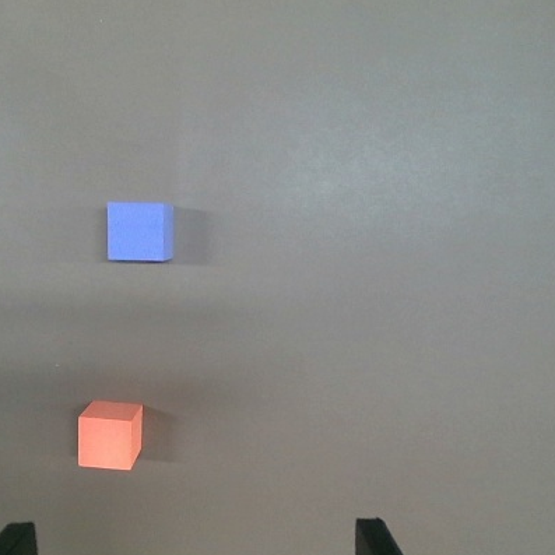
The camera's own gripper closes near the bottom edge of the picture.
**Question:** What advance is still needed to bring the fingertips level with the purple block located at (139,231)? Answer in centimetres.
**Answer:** About 41.4 centimetres

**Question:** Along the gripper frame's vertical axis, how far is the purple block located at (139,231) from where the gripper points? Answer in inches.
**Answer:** Up 4.6 inches

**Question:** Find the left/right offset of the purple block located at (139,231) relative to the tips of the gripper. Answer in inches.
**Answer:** Left 3.2 inches

